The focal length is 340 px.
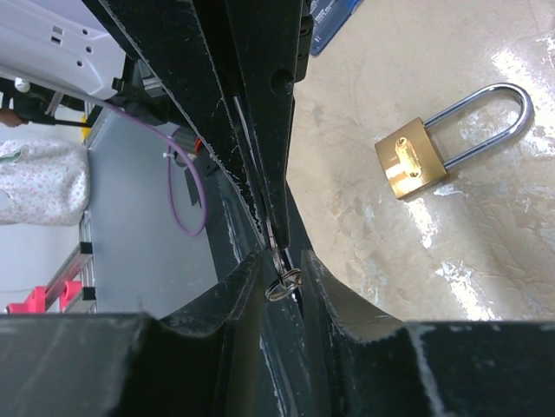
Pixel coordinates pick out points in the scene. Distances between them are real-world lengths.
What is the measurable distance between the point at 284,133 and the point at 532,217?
20.6cm

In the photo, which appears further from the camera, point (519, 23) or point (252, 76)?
point (519, 23)

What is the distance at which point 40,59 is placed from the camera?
0.340 m

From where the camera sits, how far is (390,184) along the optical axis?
29.3cm

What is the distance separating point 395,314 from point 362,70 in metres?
0.237

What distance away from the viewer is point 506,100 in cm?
25.4

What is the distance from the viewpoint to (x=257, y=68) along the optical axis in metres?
0.107

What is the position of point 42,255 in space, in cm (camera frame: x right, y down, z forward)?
(-161.4, 28.0, 225.4)

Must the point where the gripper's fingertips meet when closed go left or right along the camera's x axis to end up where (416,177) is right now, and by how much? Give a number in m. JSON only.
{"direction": "right", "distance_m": 0.110}

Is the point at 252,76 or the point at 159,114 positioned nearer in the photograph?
the point at 252,76

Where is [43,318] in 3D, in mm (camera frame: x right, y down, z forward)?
(-24, 10, 34)

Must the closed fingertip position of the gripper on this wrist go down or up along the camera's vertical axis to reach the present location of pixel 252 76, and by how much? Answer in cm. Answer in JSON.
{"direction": "up", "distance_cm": 6.1}

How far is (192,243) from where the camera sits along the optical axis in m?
0.500

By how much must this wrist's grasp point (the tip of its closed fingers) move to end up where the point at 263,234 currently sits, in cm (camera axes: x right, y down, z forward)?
(-0.8, -0.9, 0.2)

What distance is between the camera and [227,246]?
44.2cm

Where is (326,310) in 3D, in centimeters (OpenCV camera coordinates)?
(1.0, 2.2, 7.9)

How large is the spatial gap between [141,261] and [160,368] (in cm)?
61.1

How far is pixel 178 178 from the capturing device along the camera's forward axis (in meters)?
0.550

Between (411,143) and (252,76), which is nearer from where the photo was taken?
(252,76)

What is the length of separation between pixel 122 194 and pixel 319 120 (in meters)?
0.495

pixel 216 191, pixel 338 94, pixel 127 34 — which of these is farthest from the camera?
pixel 216 191

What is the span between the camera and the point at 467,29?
0.279m

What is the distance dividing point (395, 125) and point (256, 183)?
21.9 cm

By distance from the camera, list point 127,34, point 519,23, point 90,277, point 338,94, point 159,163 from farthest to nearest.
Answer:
point 90,277 → point 159,163 → point 338,94 → point 519,23 → point 127,34

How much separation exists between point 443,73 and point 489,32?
0.042 meters

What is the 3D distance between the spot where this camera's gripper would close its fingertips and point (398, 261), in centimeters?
17.8

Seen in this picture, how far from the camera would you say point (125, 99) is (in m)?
0.399
